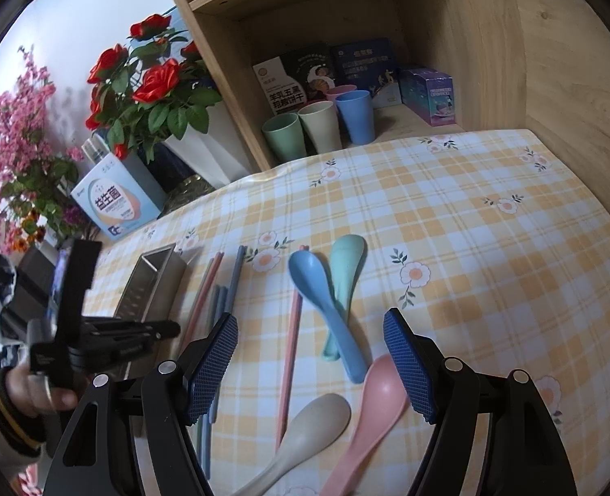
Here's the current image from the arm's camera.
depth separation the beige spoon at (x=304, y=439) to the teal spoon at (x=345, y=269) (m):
0.087
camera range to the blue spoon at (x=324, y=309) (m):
0.217
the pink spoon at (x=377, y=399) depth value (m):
0.149
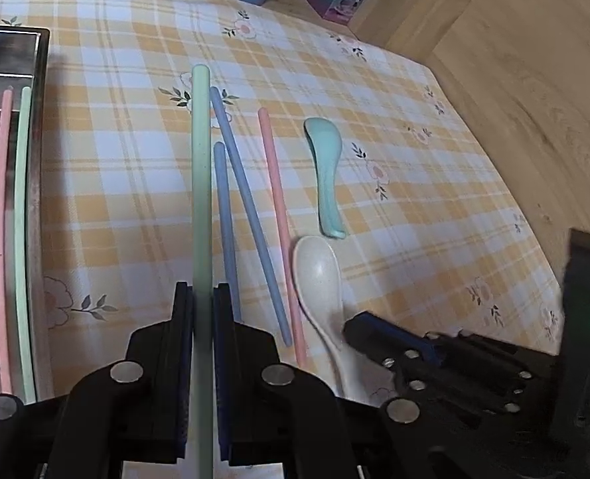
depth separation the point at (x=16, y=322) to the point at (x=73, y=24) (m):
0.127
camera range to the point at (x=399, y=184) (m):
0.410
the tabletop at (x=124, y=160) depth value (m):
0.248
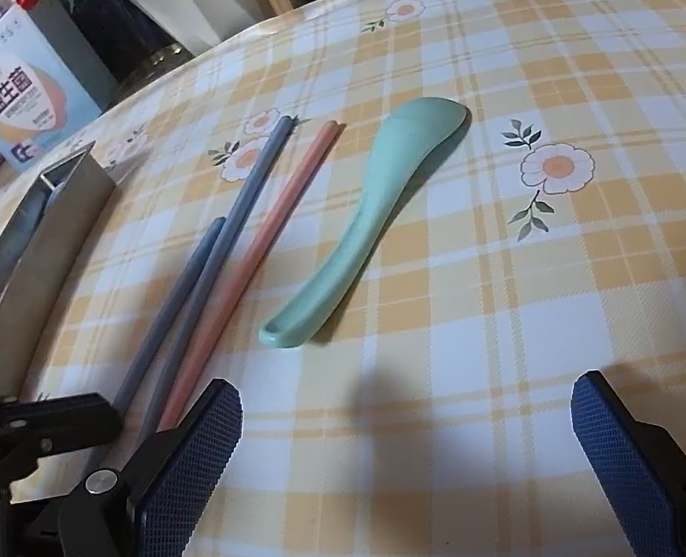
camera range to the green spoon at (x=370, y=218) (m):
0.182
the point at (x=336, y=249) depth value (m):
0.181
